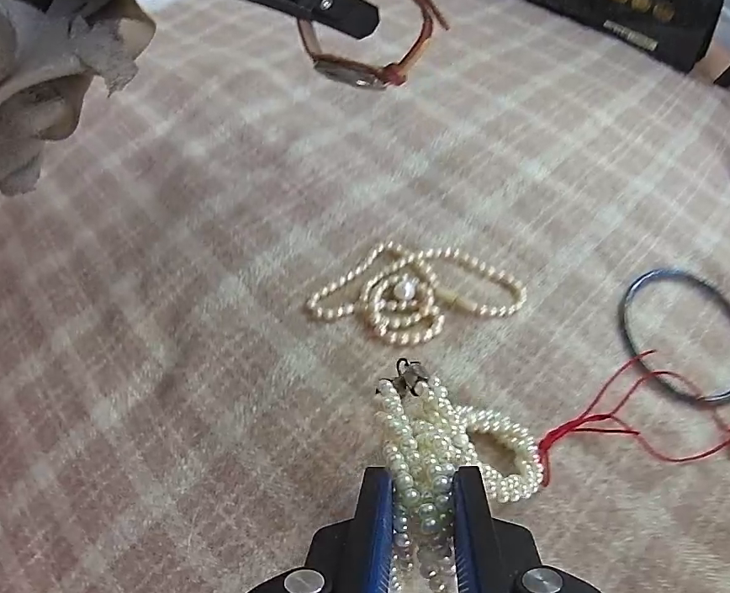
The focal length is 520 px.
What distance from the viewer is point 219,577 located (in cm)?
15.5

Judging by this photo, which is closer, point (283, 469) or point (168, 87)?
point (283, 469)

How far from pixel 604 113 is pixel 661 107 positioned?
0.056 m

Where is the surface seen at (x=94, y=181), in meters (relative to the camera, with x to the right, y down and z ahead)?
(-0.161, -0.071, 0.274)

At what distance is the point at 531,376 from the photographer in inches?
7.52

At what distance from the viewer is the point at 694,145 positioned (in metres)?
0.280

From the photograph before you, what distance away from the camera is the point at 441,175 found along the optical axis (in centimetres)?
25.8

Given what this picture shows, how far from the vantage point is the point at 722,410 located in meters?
0.176

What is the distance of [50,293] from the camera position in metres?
0.230

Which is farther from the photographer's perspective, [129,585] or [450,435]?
[129,585]

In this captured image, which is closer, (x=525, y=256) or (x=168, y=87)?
(x=525, y=256)

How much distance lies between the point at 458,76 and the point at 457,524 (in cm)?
29.2

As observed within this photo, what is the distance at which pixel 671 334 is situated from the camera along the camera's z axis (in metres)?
0.199

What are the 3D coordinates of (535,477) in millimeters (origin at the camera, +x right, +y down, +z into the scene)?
(57, 61, 160)

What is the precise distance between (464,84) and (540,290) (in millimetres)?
163

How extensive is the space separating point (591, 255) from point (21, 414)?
0.274 metres

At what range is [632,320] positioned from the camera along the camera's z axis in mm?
203
